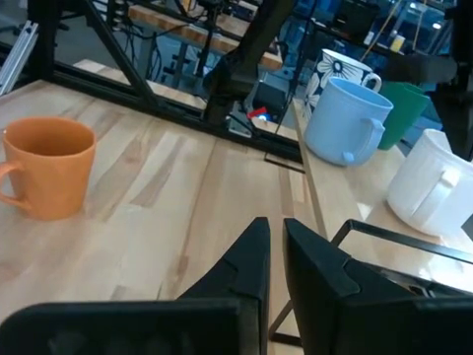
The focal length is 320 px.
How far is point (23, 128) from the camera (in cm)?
34.8
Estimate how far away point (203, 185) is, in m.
0.531
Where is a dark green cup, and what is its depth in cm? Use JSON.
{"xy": [406, 97], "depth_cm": 47.1}
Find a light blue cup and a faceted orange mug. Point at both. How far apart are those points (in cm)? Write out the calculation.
Light blue cup: at (345, 127), depth ~ 37.3 cm
Faceted orange mug: at (49, 143), depth ~ 37.6 cm
Gap across the image ~ 34.9 cm
Depth gap = 37.6 - 37.3 = 0.3 cm
Distance = sqrt(gap across the image**2 + depth gap**2) = sqrt(34.9**2 + 0.3**2) = 34.9 cm
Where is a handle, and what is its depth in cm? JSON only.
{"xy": [439, 193], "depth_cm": 29.8}
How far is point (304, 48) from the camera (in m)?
3.545
